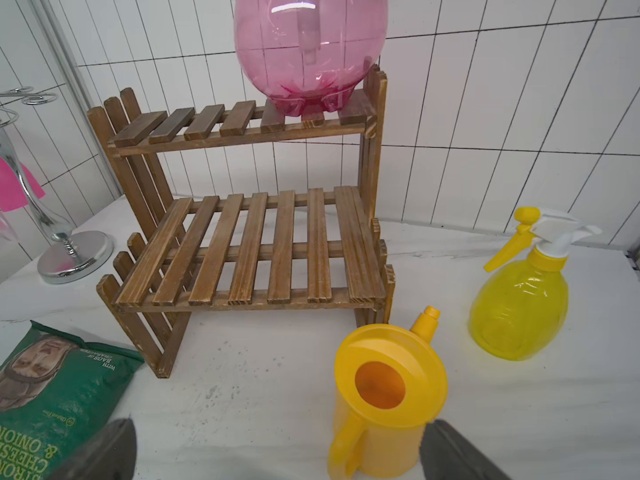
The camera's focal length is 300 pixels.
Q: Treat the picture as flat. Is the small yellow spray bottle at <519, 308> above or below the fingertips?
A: above
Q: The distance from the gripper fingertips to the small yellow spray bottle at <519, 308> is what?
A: 14.5in
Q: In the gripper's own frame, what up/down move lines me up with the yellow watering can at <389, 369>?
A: 4.3in down
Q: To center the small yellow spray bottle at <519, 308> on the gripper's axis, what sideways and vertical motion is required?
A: 10.8in to the right; 4.1in down
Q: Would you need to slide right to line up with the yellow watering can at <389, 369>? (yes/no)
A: yes
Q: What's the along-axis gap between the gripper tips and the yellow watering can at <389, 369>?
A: 5.5in
